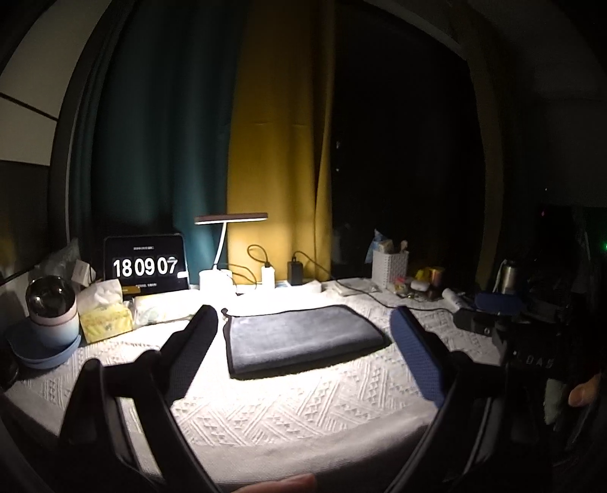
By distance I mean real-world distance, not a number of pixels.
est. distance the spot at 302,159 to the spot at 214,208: 288 millimetres
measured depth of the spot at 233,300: 600 millimetres
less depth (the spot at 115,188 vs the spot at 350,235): the spot at 115,188
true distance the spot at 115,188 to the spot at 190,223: 271 millimetres
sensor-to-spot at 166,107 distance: 510 millimetres
